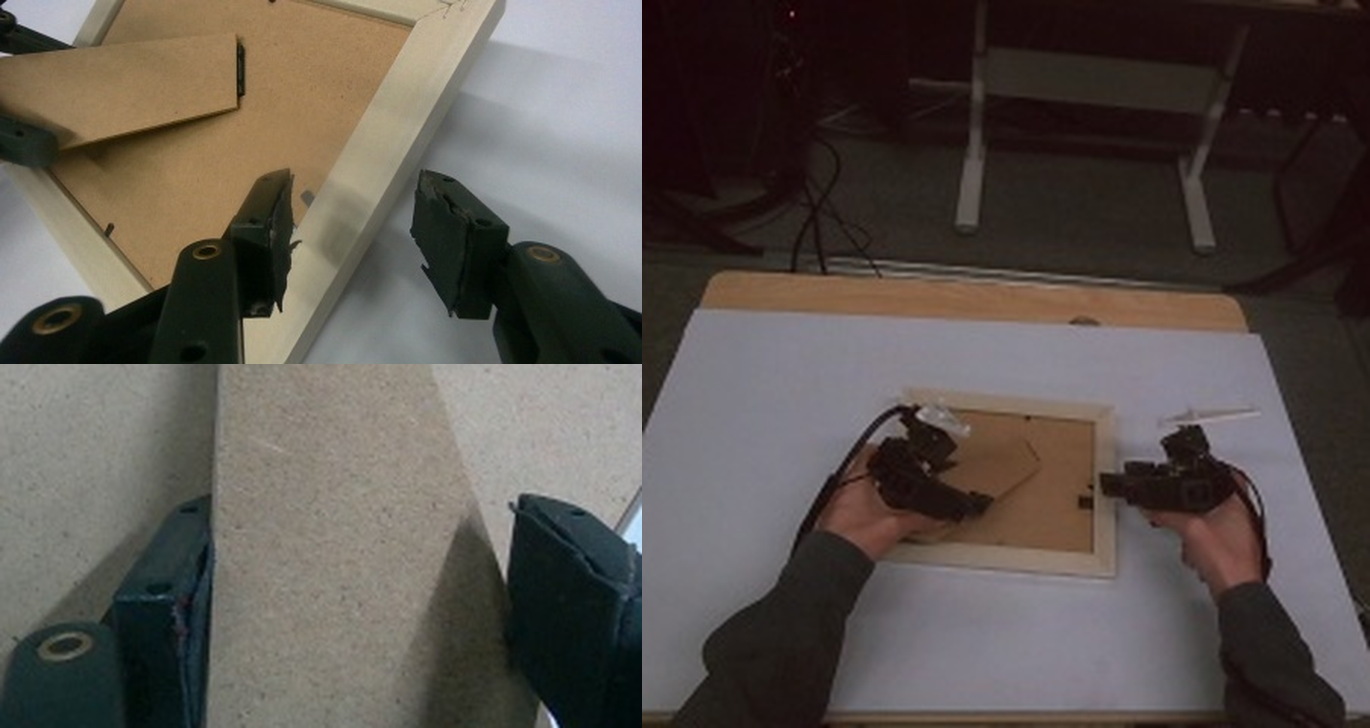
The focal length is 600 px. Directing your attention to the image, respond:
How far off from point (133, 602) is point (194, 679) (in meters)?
0.013

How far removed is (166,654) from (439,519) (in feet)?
0.167

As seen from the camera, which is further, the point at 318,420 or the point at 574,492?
the point at 574,492

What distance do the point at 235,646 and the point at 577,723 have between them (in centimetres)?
4.5

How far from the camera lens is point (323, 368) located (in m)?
0.122

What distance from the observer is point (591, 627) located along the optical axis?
0.243 feet

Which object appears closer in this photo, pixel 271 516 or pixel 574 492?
pixel 271 516

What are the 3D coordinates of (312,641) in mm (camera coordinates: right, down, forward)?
(-1, 13, 84)

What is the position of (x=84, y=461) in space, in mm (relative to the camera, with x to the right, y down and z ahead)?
(-57, -20, 142)

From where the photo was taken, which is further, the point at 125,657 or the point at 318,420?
the point at 318,420

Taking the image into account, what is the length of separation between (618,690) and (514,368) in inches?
5.48

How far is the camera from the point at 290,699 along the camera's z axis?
7.8cm

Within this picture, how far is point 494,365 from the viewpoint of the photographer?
0.186m

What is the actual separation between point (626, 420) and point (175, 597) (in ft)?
0.570

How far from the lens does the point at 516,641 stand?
0.294 ft

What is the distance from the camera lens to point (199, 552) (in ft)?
0.269

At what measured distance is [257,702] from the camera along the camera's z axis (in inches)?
3.03

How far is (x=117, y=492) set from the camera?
138mm

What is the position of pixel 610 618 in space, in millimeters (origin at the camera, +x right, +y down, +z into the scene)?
(34, 9, 70)

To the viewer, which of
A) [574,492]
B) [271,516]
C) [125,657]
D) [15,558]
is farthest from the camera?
[574,492]

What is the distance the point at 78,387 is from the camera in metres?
0.147

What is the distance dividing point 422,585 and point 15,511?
0.314ft

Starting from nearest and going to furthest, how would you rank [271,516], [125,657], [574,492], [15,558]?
[125,657]
[271,516]
[15,558]
[574,492]
